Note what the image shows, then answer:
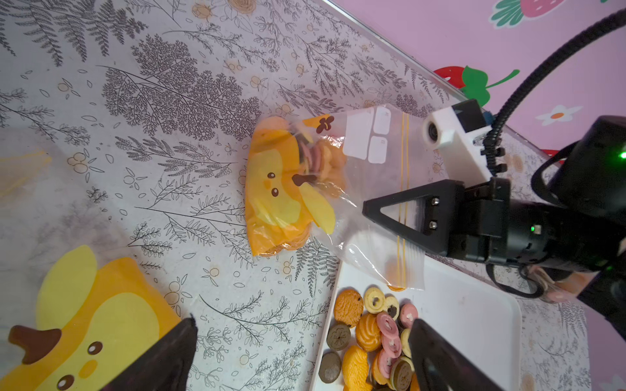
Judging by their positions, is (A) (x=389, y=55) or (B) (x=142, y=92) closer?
(B) (x=142, y=92)

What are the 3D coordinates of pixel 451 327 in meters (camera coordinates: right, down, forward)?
(0.222, 0.176, 0.331)

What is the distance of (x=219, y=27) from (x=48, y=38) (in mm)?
158

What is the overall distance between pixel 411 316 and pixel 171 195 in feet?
1.075

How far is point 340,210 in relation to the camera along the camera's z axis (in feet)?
0.682

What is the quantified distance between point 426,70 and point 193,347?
50.7 centimetres

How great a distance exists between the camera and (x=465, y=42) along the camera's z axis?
14.25 inches

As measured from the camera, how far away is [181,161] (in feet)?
0.747

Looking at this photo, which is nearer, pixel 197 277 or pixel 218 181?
pixel 197 277

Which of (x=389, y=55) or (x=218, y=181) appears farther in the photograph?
(x=389, y=55)

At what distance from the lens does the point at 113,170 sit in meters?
0.205

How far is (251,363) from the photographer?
0.225 metres

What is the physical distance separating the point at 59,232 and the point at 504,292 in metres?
0.616

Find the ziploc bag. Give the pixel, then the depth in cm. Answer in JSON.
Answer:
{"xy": [288, 203], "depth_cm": 21.3}

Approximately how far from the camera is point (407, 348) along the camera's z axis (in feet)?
0.903

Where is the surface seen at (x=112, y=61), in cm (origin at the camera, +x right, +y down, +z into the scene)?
(-19.2, -13.2, 21.8)

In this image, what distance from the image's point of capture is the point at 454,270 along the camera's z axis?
0.349 metres

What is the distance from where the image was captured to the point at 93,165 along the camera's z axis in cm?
20.0
